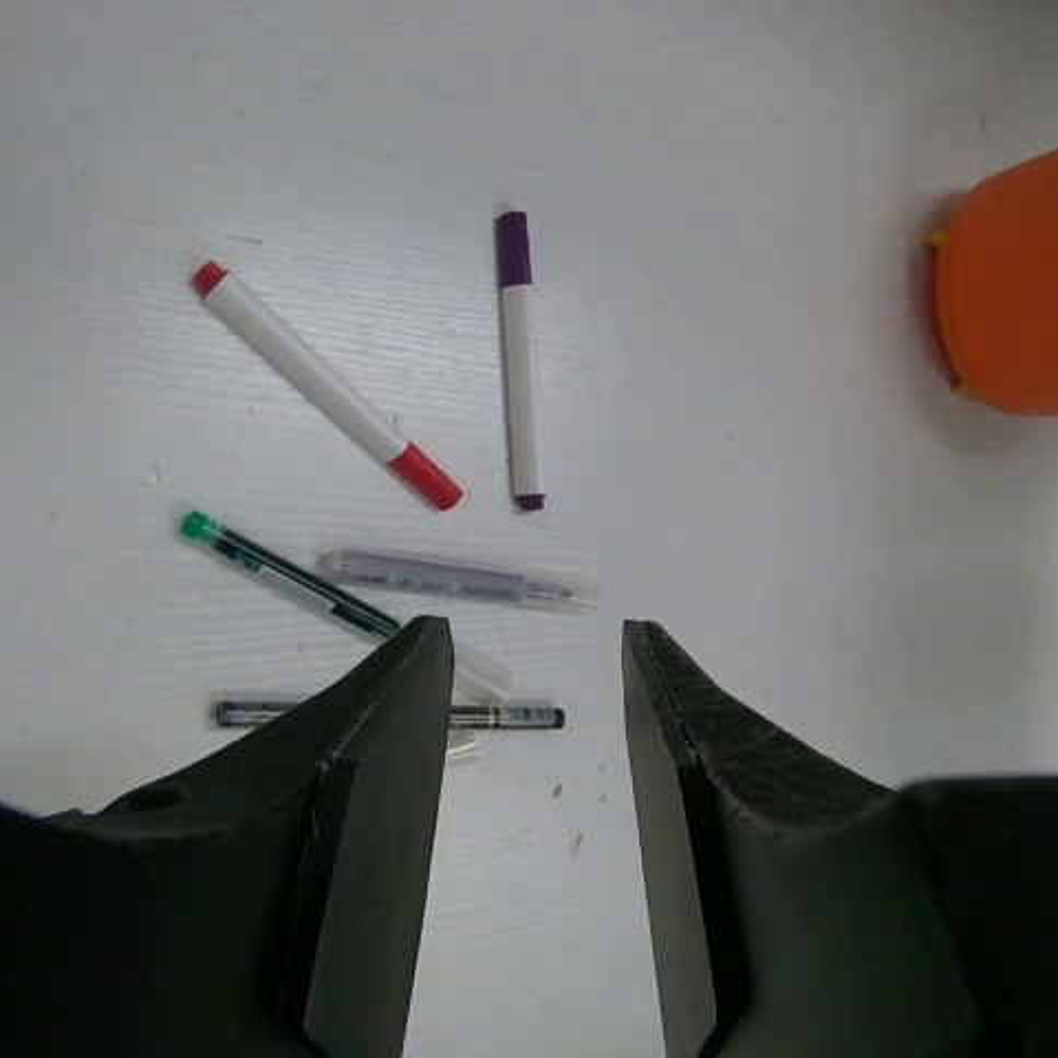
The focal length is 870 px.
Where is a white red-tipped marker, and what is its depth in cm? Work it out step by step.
Location: (327, 389)
Endpoints: (198, 271), (453, 509)
Span in the image = sqrt((453 - 198)**2 + (509 - 271)**2) = 349 px
Physical span ~ 12.3 cm
Depth = focal length * physical span / span in the image = 870 * 12.3 / 349 = 30.7 cm
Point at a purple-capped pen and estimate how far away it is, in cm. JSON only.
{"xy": [514, 360], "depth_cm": 35.6}
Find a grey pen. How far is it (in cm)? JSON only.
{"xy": [448, 580], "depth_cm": 34.2}
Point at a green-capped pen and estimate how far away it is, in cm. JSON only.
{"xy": [287, 574], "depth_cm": 30.8}
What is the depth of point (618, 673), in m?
0.393
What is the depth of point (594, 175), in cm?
37.9
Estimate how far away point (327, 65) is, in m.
0.316
